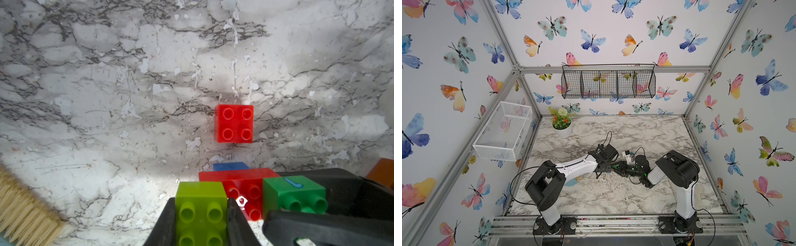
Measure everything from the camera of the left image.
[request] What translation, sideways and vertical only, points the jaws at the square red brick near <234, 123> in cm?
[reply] Jog 3.0 centimeters right and 3.7 centimeters up.
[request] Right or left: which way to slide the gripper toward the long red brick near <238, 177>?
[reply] It's right for the long red brick near <238, 177>.
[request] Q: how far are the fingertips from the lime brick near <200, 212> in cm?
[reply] About 1.8 centimeters from the lime brick near <200, 212>.
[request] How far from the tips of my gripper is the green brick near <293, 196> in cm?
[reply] Looks like 5.9 centimeters.
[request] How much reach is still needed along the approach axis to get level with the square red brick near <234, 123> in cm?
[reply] 4.2 centimeters or so.
